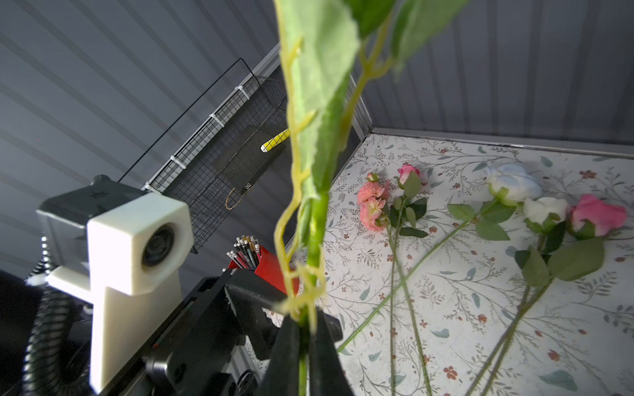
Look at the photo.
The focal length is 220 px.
Seen from the camera, of the spot at (205, 135) and the spot at (176, 220) the further one is the spot at (205, 135).
The depth of the spot at (120, 220) is 8.3 cm.
The photo places the spot at (294, 139) at a depth of 7.3 cm.
